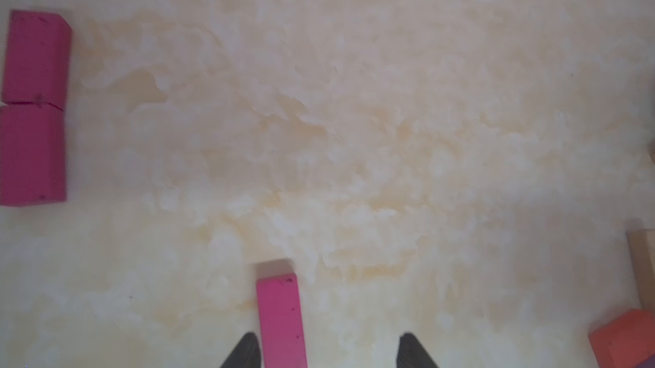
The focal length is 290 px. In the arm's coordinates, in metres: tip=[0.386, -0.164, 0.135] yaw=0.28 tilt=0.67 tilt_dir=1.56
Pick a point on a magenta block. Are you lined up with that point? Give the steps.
Magenta block: pixel (277, 291)
Where the gripper would land if lowered vertically: (293, 288)
Offset right in the image ≈ -0.011 m
Offset up in the image ≈ -0.002 m
Image right, in the arm's axes = (cos(yaw), sin(yaw)) = (cos(0.28), sin(0.28)) = (0.961, 0.276)
Image up, in the arm's axes = (-sin(yaw), cos(yaw)) = (-0.276, 0.961)
Move = offset right × image right + offset up × image up = -0.011 × (0.961, 0.276) + (-0.002) × (-0.276, 0.961) = (-0.010, -0.005) m
Target = tip + move = (0.386, -0.164) + (-0.010, -0.005) = (0.376, -0.169) m
Length of the move = √((-0.010)² + (-0.005)²) = 0.011 m
Lined up (within 0.02 m)? 0.011 < 0.02, so yes
